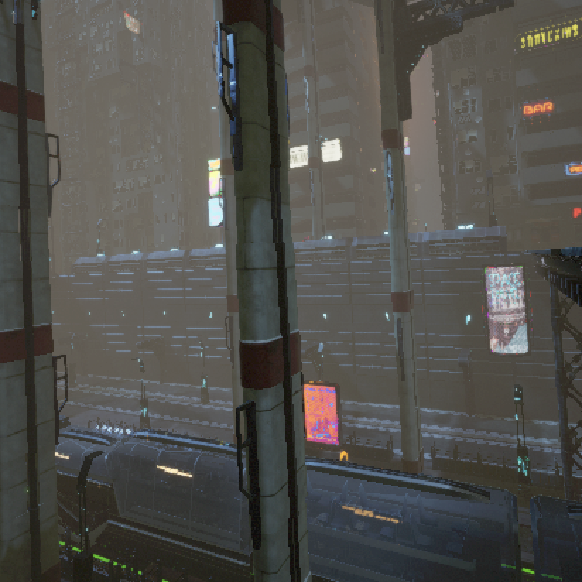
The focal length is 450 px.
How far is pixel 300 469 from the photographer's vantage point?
1272cm

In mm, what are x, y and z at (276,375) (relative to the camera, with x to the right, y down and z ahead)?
(-413, 2022, 11462)

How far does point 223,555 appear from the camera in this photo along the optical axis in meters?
17.0

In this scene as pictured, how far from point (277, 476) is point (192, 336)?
121 ft

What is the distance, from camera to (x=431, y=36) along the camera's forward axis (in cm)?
2409

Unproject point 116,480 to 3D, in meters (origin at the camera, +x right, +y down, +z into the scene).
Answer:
(-7.71, 8.20, 20.25)

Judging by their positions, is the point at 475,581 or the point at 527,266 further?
the point at 527,266

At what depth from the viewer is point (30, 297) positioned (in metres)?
16.3

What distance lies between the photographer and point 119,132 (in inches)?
2678

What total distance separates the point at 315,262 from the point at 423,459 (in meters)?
19.2

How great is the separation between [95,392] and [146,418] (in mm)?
15253

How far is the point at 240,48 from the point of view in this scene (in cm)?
1058

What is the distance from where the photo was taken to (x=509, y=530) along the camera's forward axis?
2202cm

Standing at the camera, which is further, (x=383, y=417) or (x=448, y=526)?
(x=383, y=417)

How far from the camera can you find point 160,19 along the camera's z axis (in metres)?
63.0

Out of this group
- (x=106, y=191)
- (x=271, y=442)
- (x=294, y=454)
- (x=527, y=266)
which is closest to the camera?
(x=271, y=442)

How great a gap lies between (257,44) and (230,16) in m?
0.93

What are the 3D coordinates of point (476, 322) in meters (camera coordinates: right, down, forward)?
(13.98, 2.20, 35.75)

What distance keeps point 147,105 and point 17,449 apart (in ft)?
214

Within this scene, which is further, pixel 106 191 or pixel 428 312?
pixel 106 191

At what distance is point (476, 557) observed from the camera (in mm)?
14735

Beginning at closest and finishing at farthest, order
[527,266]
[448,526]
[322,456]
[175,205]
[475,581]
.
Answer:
[475,581]
[448,526]
[322,456]
[527,266]
[175,205]

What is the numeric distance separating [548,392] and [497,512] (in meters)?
14.6
